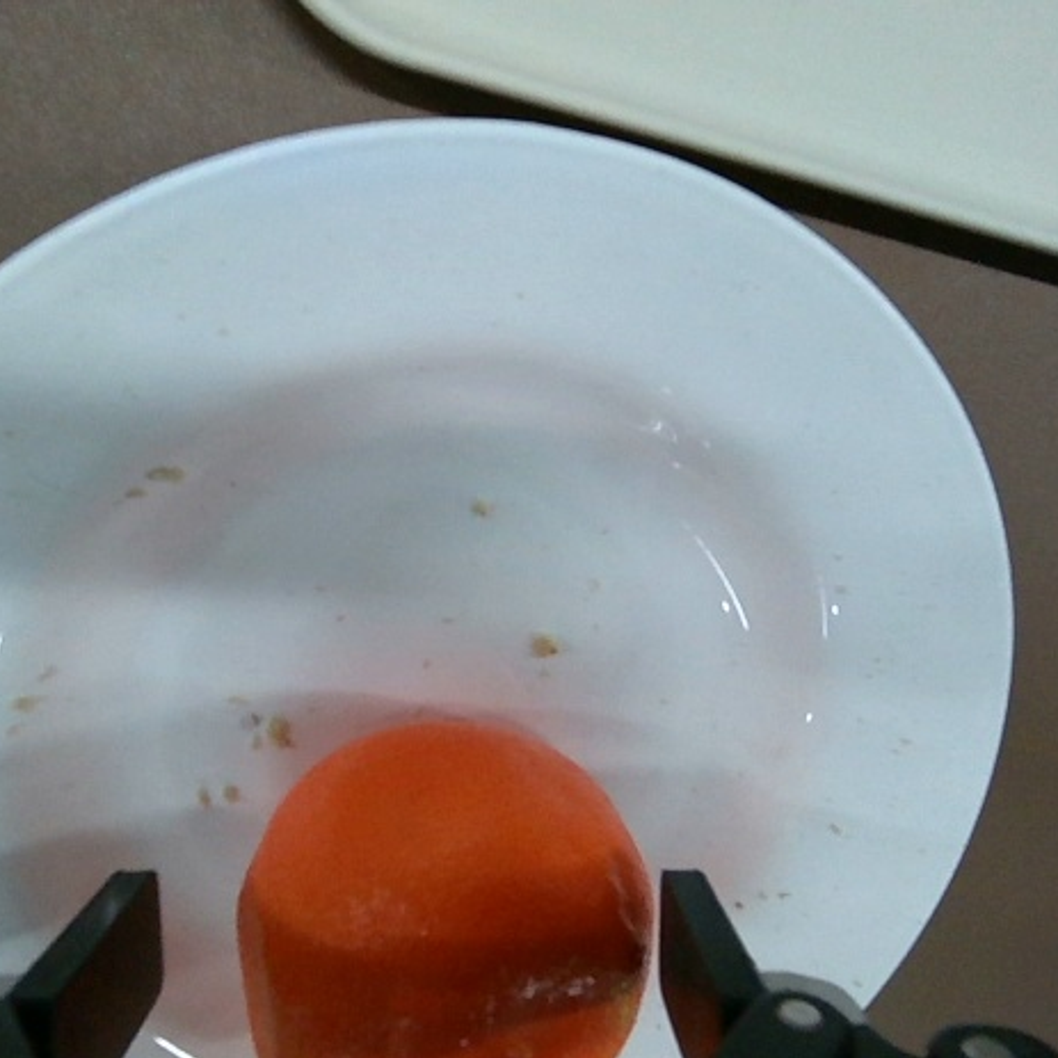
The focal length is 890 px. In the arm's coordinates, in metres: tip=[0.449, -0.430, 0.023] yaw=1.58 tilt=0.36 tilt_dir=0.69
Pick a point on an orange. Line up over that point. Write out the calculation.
Orange: pixel (442, 903)
Spot straight below the gripper: (411, 892)
Gap right in the image ≈ 0.000 m
Gap up in the image ≈ 0.021 m
Image right, in the arm's axes = (cos(yaw), sin(yaw)) = (cos(1.58), sin(1.58)) = (-0.009, 1.000)
Image up, in the arm's axes = (-sin(yaw), cos(yaw)) = (-1.000, -0.009)
Move = gap right × image right + gap up × image up = 0.000 × (-0.009, 1.000) + 0.021 × (-1.000, -0.009) = (-0.021, 0.000) m
Target = tip + move = (0.449, -0.430) + (-0.021, 0.000) = (0.428, -0.430) m
Length of the move = √((-0.021)² + 0.000²) = 0.021 m
Already lined up (within 0.02 m)? 0.021 ≥ 0.02, so no
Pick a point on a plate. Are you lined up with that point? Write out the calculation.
Plate: pixel (417, 387)
Spot straight below the gripper: (411, 892)
Gap right in the image ≈ 0.009 m
Gap up in the image ≈ 0.089 m
Image right, in the arm's axes = (cos(yaw), sin(yaw)) = (cos(1.58), sin(1.58)) = (-0.009, 1.000)
Image up, in the arm's axes = (-sin(yaw), cos(yaw)) = (-1.000, -0.009)
Move = gap right × image right + gap up × image up = 0.009 × (-0.009, 1.000) + 0.089 × (-1.000, -0.009) = (-0.089, 0.008) m
Target = tip + move = (0.449, -0.430) + (-0.089, 0.008) = (0.360, -0.422) m
Length of the move = √((-0.089)² + 0.008²) = 0.089 m
Lined up (within 0.02 m)? 0.089 ≥ 0.02, so no
